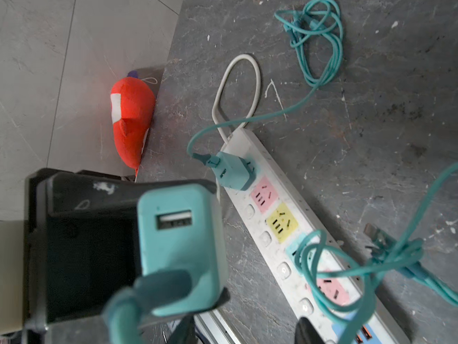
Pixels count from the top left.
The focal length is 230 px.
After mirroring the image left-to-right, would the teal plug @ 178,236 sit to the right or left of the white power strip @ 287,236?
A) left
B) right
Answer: B)
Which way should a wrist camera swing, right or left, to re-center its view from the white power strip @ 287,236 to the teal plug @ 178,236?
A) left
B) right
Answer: A)
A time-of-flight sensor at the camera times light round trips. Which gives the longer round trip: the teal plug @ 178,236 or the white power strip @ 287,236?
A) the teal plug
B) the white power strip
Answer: B)
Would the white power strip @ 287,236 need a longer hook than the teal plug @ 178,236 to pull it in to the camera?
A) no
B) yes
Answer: B)
